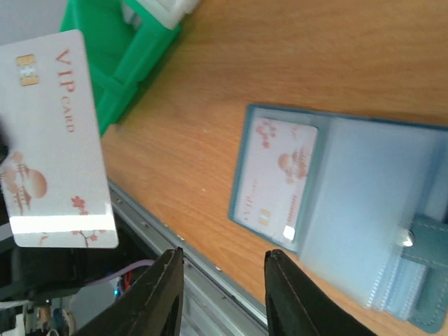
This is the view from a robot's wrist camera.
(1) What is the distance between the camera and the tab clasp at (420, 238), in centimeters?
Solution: 12.6 cm
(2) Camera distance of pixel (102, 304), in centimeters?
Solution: 49.7 cm
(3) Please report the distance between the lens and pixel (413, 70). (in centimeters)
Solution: 14.7 cm
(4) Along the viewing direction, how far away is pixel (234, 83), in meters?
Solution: 0.251 m
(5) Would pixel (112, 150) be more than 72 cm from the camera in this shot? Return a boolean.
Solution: False
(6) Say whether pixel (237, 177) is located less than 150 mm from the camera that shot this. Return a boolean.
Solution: False
